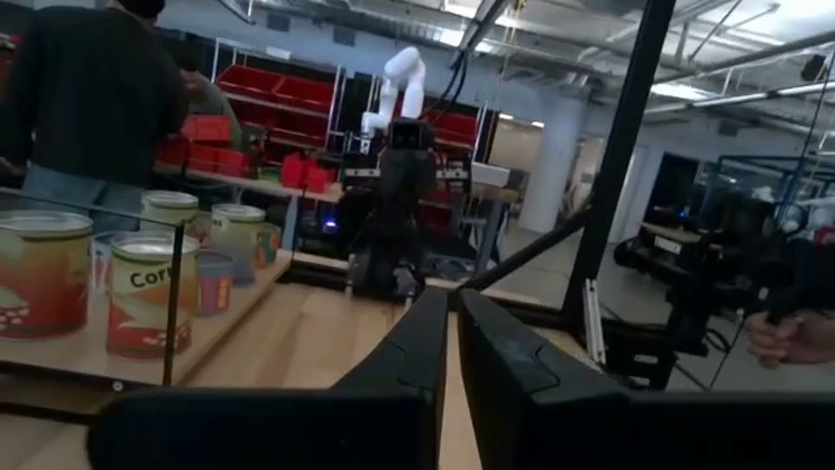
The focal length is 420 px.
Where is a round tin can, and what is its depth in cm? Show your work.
Pixel: (236, 219)
Endpoints: (211, 241), (256, 246)
Size in the image = sqrt((256 - 211)**2 + (246 - 241)**2) = 45 px
True size ~ 5.4 cm
Depth = focal length * true size / size in the image = 420 * 5.4 / 45 = 50.4 cm
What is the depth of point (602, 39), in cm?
468.9
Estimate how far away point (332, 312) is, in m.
0.665
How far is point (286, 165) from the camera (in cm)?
252.2
